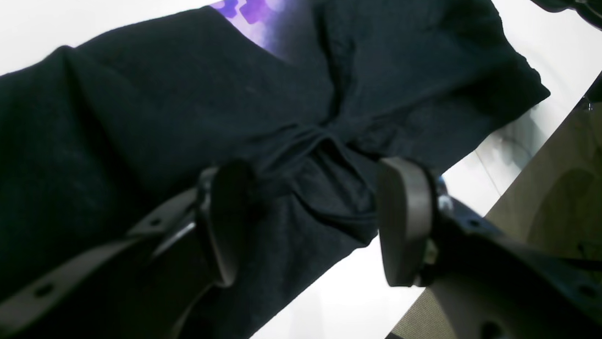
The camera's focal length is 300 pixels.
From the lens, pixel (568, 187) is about 1632 mm away.
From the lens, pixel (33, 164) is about 132 mm away.
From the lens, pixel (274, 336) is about 169 mm away.
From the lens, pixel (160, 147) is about 150 mm away.
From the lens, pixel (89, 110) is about 141 mm away.
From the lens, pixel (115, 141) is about 142 mm away.
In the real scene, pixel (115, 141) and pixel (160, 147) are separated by 19 mm, point to point.
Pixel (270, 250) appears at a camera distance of 167 mm.
